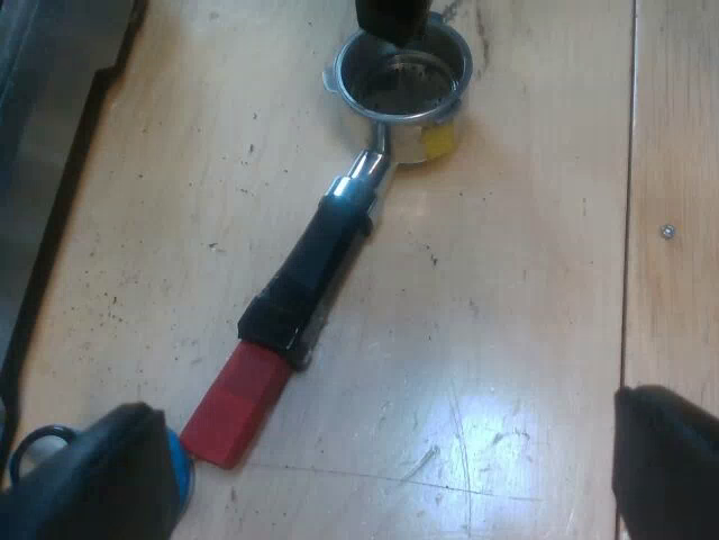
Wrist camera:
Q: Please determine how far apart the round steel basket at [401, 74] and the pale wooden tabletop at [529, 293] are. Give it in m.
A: 0.119 m.
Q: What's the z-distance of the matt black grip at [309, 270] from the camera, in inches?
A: 11.0 in.
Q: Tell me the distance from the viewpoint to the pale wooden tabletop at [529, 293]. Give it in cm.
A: 29.2 cm.
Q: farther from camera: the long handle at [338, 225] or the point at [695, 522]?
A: The long handle at [338, 225].
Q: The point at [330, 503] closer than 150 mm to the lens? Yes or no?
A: No.
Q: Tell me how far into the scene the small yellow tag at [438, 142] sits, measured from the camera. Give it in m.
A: 0.297 m.
